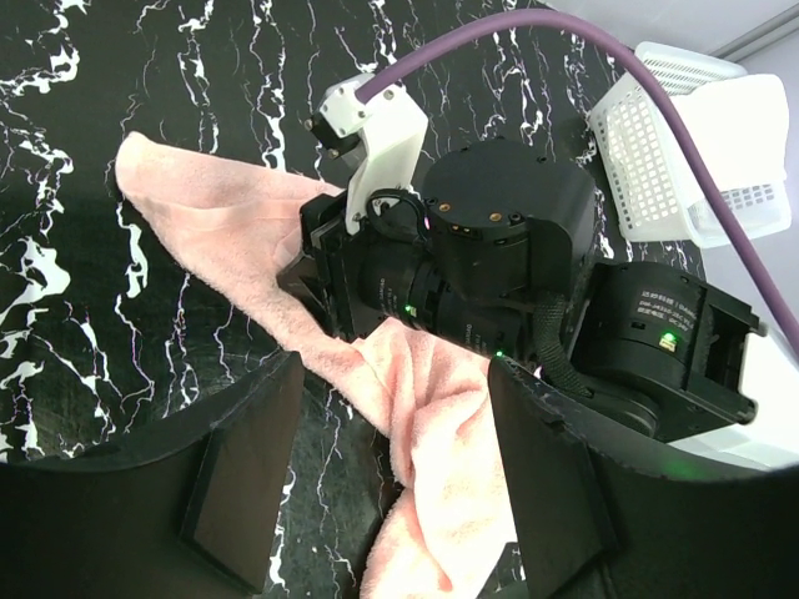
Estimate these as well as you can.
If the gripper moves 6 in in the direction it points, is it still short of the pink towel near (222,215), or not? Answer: yep
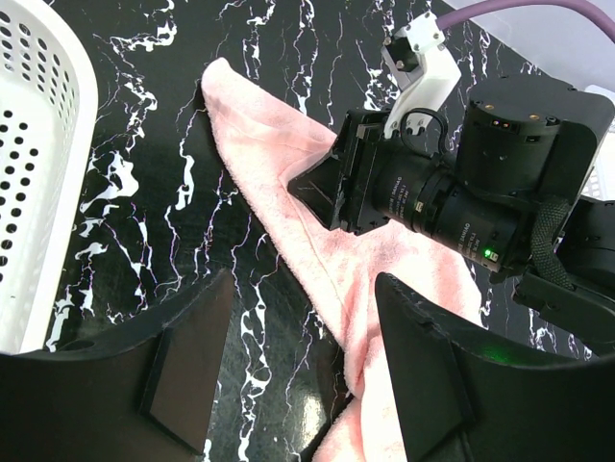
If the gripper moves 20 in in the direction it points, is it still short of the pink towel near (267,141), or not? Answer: nope
